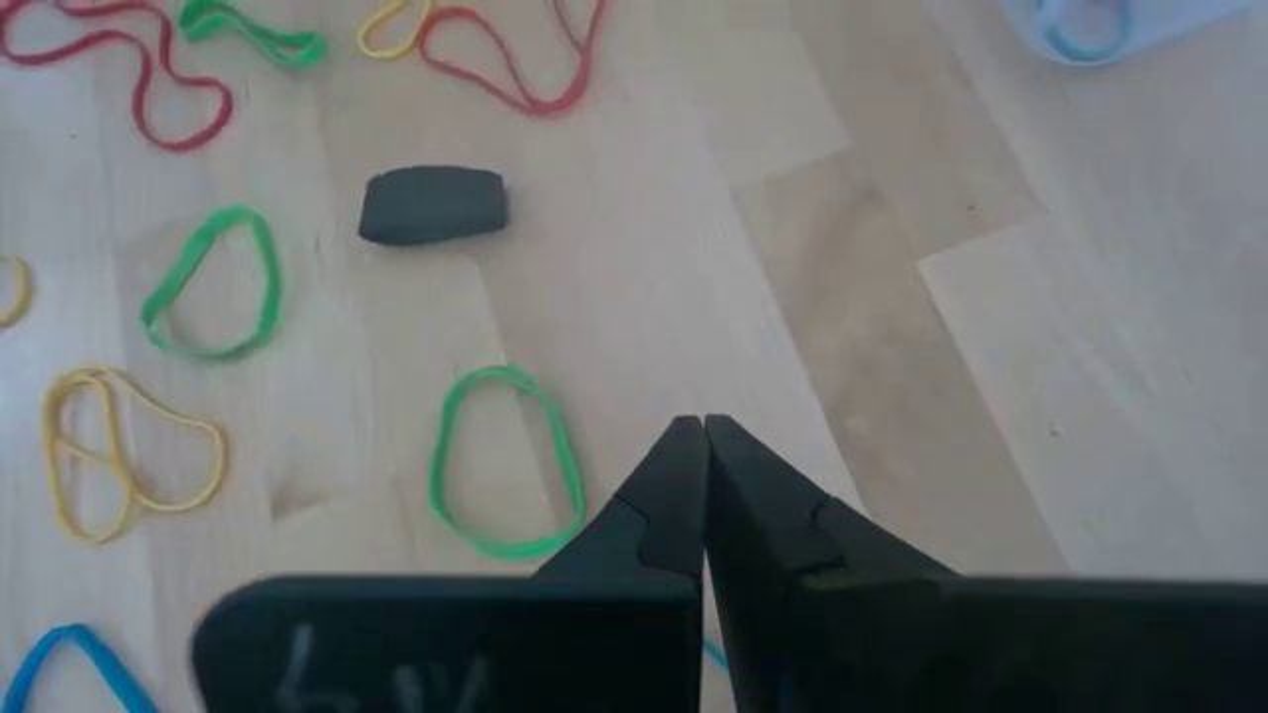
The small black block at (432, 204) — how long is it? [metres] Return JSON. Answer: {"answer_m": 0.051}
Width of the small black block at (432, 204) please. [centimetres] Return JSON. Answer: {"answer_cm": 2.6}
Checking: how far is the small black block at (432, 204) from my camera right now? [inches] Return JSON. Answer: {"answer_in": 8.8}
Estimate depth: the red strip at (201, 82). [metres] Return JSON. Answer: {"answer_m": 0.272}
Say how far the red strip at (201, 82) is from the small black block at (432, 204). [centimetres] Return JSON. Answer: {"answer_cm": 14.0}
